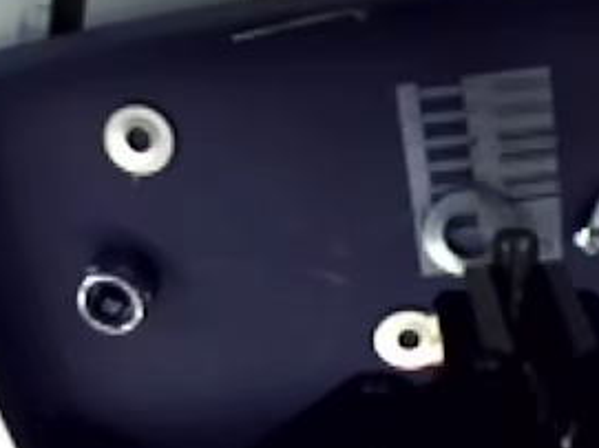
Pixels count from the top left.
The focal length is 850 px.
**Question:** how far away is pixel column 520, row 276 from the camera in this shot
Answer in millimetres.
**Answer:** Approx. 175 mm

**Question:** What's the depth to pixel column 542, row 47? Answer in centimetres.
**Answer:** Approx. 18.4 cm

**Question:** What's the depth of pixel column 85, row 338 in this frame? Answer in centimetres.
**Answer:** Approx. 23.1 cm

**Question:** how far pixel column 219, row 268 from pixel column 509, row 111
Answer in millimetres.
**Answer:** Approx. 83 mm

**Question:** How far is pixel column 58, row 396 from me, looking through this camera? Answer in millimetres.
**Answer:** Approx. 238 mm

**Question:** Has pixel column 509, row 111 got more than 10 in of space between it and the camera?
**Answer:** No

